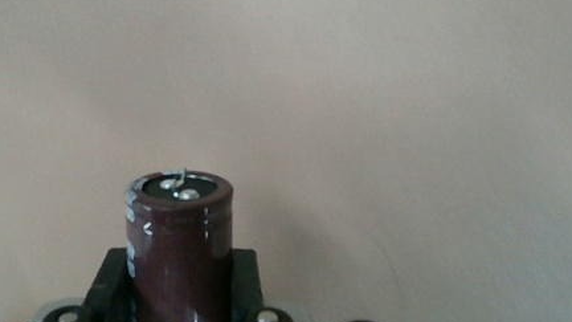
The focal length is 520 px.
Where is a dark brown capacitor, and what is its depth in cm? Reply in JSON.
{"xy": [176, 210], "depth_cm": 12.9}
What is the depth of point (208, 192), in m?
0.138
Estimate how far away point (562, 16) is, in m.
0.199
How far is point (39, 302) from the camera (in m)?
0.275
